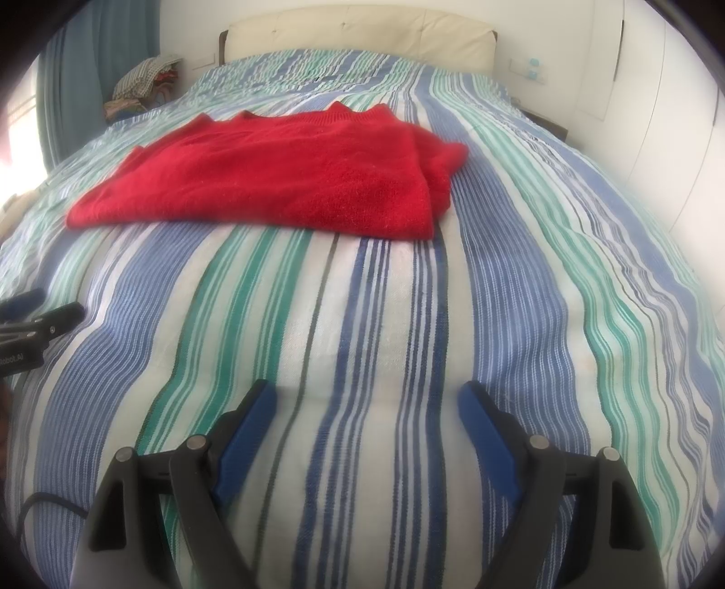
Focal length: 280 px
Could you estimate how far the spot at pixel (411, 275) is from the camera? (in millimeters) 123
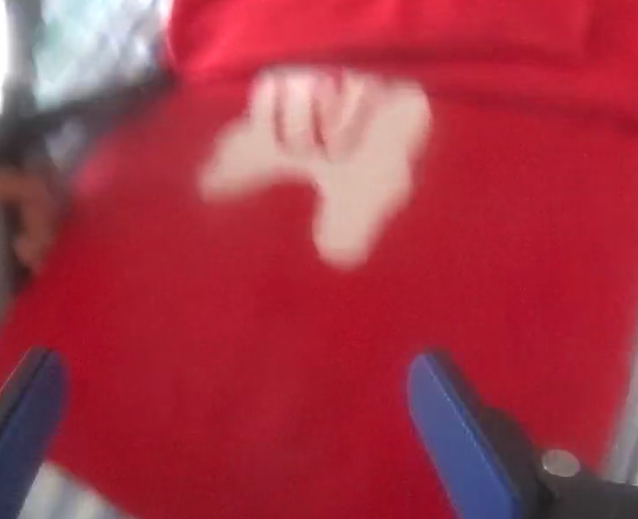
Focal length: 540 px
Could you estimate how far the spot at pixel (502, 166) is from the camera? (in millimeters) 244
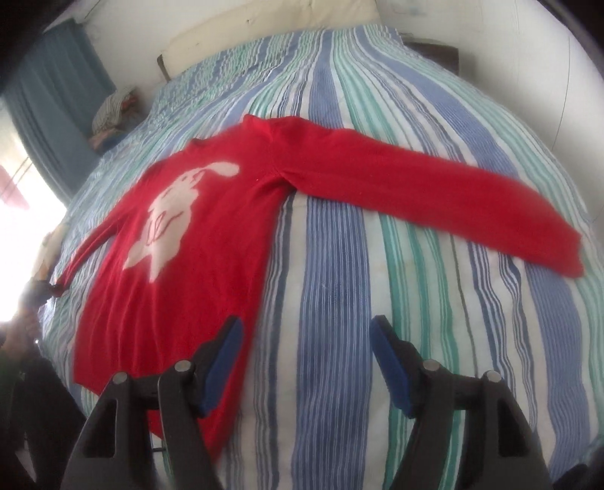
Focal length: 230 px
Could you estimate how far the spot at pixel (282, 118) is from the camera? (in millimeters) 327
